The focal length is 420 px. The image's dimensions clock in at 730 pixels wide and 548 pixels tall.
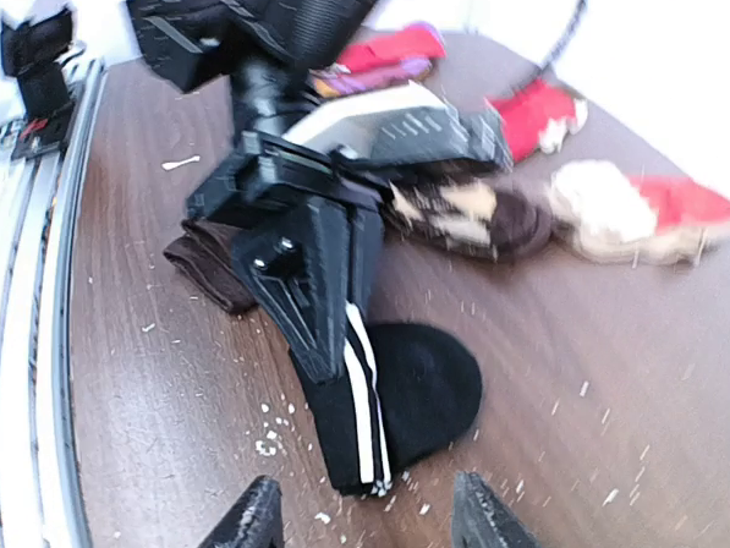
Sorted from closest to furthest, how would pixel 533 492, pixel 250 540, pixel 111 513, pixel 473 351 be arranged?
pixel 250 540
pixel 111 513
pixel 533 492
pixel 473 351

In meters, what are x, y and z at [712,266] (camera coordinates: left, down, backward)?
(-0.346, -0.007, -0.314)

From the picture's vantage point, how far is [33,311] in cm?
21.1

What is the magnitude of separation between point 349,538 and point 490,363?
0.123 meters

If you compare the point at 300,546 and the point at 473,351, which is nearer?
the point at 300,546

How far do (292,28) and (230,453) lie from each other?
0.683 ft

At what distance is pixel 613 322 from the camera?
0.254 meters

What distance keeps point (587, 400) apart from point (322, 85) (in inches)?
15.74

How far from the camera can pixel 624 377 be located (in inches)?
8.84

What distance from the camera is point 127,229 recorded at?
26.9 centimetres

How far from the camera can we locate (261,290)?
196mm

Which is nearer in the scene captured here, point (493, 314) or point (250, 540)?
point (250, 540)

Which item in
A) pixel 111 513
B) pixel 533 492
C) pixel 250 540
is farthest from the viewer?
pixel 533 492

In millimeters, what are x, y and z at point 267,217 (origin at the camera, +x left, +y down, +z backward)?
(45, -26, -188)

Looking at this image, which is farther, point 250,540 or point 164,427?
point 164,427

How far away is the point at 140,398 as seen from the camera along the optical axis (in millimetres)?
189

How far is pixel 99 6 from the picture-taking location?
1.497 feet

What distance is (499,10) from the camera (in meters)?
0.693

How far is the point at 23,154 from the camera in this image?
1.039 ft

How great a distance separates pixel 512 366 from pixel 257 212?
16.3 cm

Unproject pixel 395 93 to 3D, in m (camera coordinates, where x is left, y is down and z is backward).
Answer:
(-0.013, -0.076, -0.163)

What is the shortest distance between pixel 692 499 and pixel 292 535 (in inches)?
8.94

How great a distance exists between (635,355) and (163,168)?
395 mm
